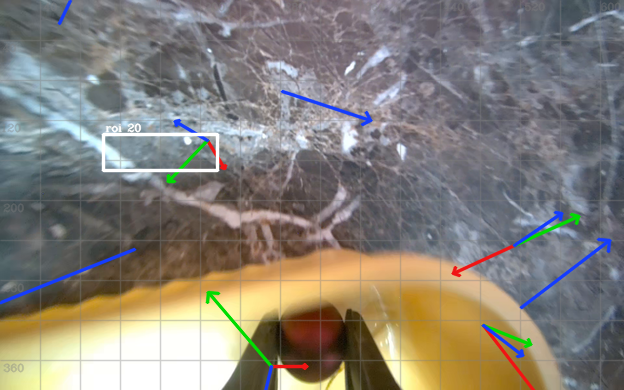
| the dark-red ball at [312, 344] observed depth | 7.7 cm. |
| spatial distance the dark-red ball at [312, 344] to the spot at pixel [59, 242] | 11.6 cm. |
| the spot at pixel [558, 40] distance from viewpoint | 13.7 cm. |
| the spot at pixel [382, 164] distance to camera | 11.9 cm. |
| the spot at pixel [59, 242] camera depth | 9.5 cm. |
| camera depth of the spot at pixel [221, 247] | 10.6 cm. |
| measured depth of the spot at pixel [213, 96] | 10.5 cm. |
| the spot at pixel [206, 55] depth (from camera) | 10.5 cm. |
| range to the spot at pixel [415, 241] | 12.2 cm. |
